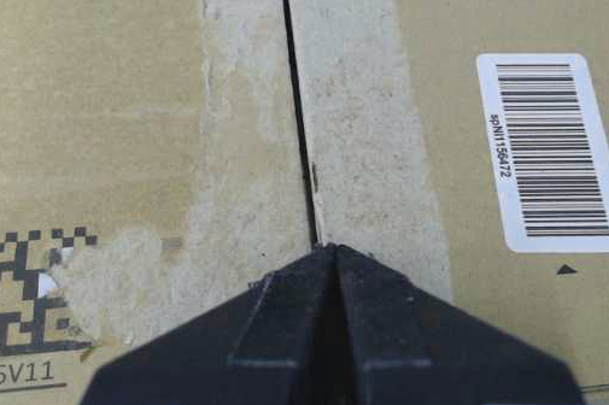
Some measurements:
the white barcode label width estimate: 0.030 metres
